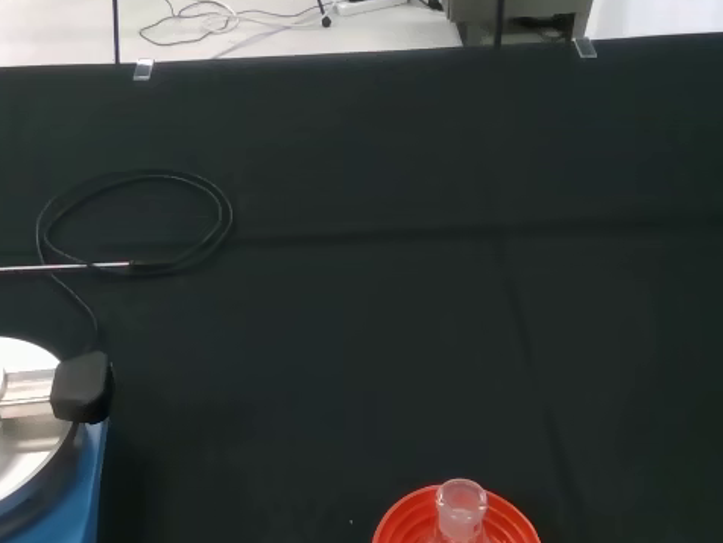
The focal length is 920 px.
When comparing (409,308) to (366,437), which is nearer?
(366,437)

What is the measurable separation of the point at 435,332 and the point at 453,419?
8.6 centimetres

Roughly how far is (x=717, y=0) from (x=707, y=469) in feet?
3.724

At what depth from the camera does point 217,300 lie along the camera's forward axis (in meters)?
0.736

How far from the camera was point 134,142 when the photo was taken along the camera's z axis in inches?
35.92

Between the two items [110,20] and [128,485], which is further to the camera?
[110,20]

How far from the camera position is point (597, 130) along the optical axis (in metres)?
0.928

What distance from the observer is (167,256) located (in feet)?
2.554

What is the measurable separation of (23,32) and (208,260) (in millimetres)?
2057

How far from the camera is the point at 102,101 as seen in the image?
97.1cm

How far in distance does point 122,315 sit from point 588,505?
1.225ft

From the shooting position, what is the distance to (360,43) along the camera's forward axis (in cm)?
252.2

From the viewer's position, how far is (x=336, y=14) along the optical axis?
265.0cm

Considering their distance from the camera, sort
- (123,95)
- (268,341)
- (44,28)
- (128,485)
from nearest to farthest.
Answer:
1. (128,485)
2. (268,341)
3. (123,95)
4. (44,28)

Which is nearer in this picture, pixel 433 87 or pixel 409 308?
pixel 409 308

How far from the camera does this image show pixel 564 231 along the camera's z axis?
0.802m

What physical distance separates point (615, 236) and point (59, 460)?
49.3 centimetres

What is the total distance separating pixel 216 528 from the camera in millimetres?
577

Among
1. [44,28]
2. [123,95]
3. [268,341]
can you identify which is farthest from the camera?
[44,28]

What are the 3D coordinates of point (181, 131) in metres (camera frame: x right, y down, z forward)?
(-0.180, -0.140, 0.927)

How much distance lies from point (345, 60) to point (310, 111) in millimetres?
117

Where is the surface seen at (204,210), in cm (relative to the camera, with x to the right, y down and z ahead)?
(-14.0, -5.4, 82.6)

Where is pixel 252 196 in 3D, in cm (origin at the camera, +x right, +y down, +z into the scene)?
(-9.9, -6.8, 84.2)
